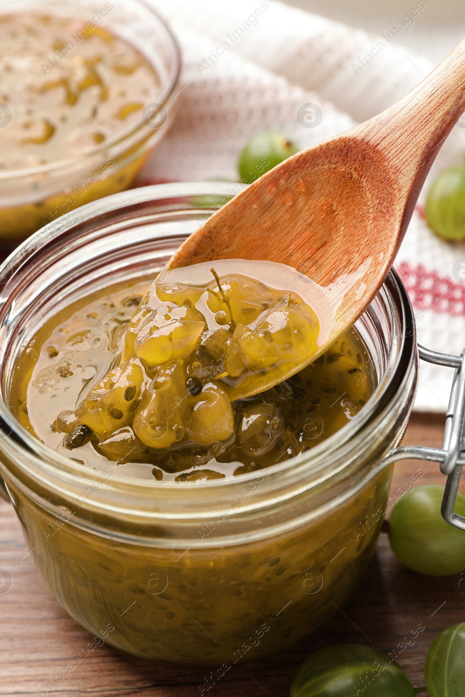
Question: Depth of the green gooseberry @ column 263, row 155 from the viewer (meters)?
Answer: ~0.334 meters.

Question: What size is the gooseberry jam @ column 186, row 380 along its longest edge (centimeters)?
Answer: ~7.4 centimeters.

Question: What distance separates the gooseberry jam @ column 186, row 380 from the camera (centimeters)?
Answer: ~22.6 centimeters.

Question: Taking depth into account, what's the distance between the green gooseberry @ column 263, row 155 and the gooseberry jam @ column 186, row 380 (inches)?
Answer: ~5.0 inches.

